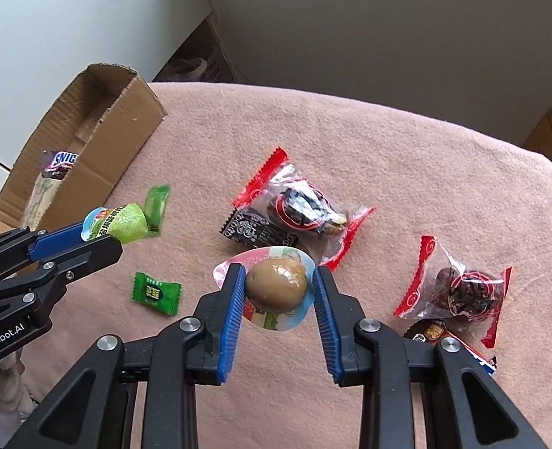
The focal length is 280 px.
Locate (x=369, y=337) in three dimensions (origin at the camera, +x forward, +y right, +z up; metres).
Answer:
(0.073, 0.027, -0.034)

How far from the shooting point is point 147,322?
194mm

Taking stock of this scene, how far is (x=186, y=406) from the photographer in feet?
0.167

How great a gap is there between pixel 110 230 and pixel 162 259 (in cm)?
7.1

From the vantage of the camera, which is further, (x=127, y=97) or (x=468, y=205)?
(x=127, y=97)

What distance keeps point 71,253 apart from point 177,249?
9.5cm

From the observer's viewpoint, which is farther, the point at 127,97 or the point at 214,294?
the point at 127,97

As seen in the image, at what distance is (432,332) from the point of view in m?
0.140

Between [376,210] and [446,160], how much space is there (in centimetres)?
7.4

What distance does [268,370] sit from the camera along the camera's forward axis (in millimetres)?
166

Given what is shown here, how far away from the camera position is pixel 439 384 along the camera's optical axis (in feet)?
0.187

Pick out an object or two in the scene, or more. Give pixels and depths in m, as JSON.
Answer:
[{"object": "packed brown egg", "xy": [276, 283], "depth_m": 0.112}, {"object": "chocolate bar", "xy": [429, 330], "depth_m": 0.142}, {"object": "pink cloth", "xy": [407, 171], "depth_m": 0.187}]

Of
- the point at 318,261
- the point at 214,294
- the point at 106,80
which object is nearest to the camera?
the point at 214,294

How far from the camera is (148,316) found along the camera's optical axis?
0.643 ft

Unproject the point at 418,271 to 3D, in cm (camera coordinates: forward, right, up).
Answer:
(15.7, 9.0, -3.2)

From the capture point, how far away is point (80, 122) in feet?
0.978

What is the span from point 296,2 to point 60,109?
1.779 feet

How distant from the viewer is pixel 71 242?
0.482 feet
